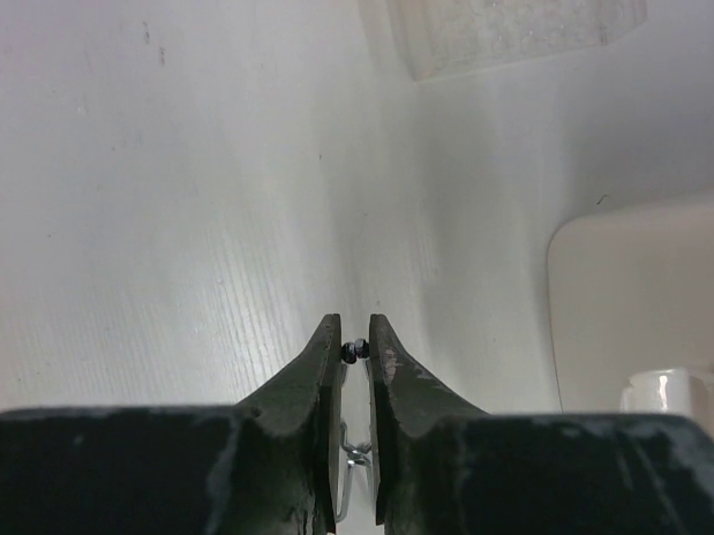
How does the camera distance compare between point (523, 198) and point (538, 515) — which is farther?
point (523, 198)

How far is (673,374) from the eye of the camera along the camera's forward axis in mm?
163

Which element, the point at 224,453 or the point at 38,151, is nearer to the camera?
the point at 224,453

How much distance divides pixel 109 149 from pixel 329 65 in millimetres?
145

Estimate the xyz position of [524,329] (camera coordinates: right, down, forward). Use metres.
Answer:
(0.113, 0.042, 0.303)

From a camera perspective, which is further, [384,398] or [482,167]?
[482,167]

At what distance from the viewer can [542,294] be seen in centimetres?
30.2

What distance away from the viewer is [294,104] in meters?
0.279

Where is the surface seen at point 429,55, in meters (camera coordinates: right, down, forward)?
(0.046, -0.134, 0.282)

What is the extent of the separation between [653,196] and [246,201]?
27.2 cm

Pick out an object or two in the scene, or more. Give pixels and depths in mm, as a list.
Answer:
- white table (159, 220): 280 mm

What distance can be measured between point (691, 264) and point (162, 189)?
27.6 cm

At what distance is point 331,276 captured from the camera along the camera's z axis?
0.291 metres

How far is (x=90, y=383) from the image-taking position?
28.6 cm

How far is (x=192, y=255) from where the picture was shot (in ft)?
0.929

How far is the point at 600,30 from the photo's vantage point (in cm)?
28.7

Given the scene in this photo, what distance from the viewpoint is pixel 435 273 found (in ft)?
0.969

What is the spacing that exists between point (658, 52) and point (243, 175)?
284 millimetres
